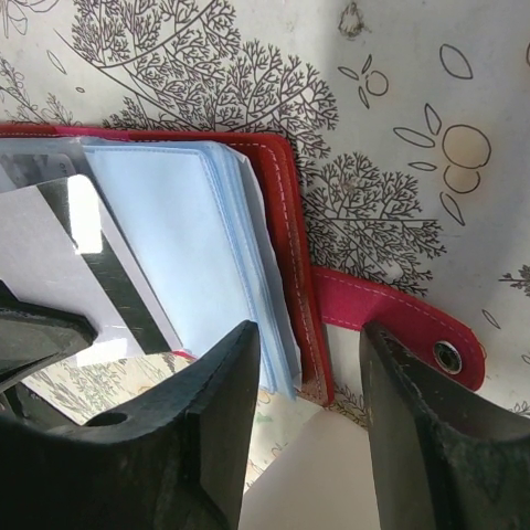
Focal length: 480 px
Question: Should you shift left or right to be lined up with the red card holder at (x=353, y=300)?
Answer: Pretty sure it's right.

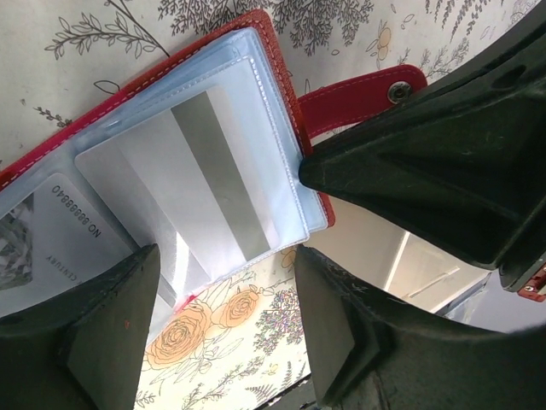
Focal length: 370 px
Question: Should you shift left or right to be lined up with the grey-white credit card at (x=172, y=174)?
Answer: Pretty sure it's left.

